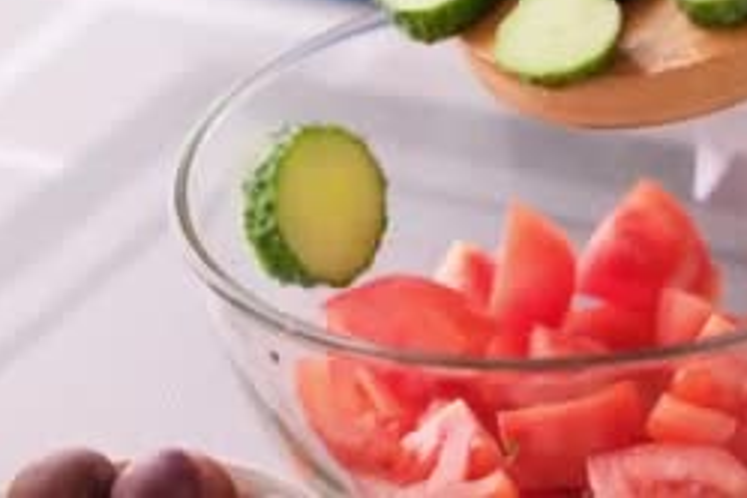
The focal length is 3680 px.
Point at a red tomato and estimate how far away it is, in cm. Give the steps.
Pixel: (409, 316)
Edges: (325, 304), (493, 328)
Apparent span = √((493 − 325)² + (328 − 304)²) = 170 px
Real span ≈ 4.4 cm
Depth = focal length × real span ÷ apparent span = 3680 × 4.4 ÷ 170 = 95.2 cm
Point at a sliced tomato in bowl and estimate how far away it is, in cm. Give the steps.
Pixel: (643, 250)
Edges: (577, 283), (694, 229)
Apparent span = √((694 − 577)² + (283 − 229)²) = 129 px
Real span ≈ 3.5 cm
Depth = focal length × real span ÷ apparent span = 3680 × 3.5 ÷ 129 = 99.8 cm
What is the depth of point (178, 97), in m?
1.20
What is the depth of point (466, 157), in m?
1.12
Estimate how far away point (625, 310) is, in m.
0.98
